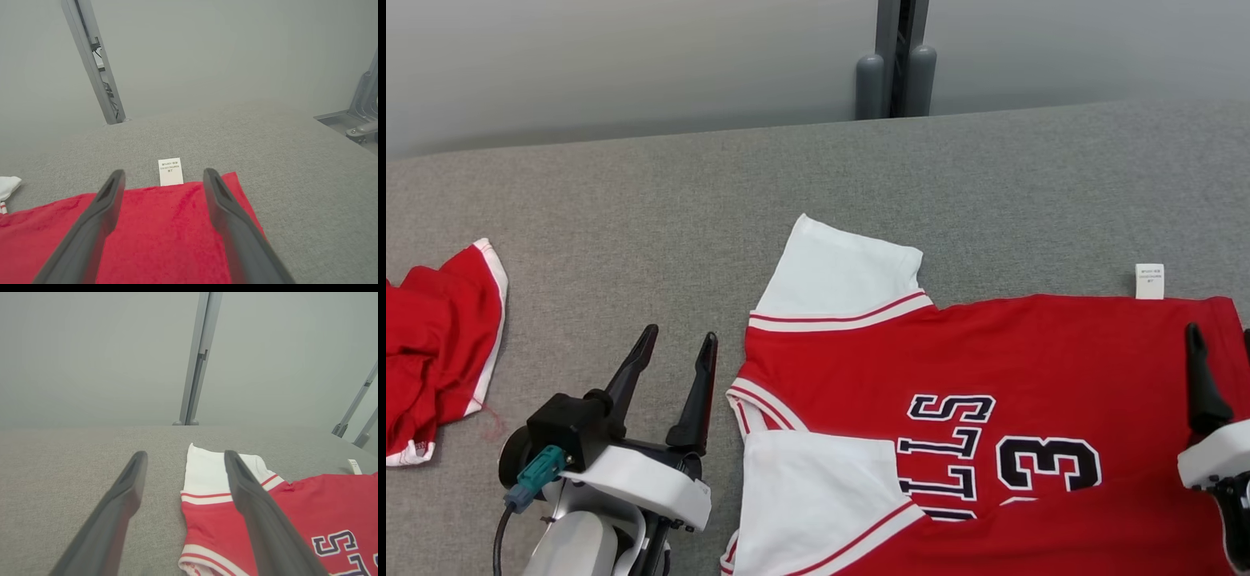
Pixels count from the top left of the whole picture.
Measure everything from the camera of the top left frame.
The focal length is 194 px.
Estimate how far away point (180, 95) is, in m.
0.660
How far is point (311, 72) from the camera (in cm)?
66.2
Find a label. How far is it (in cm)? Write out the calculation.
Location: (170, 171)
Endpoints: (169, 158), (171, 184)
Span in pixels = √((171 - 169)² + (184 - 158)²) = 26 px
Actual span ≈ 2.8 cm
Depth = focal length × actual span / span in pixels = 194 × 2.8 / 26 = 20.9 cm
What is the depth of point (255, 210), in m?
0.175
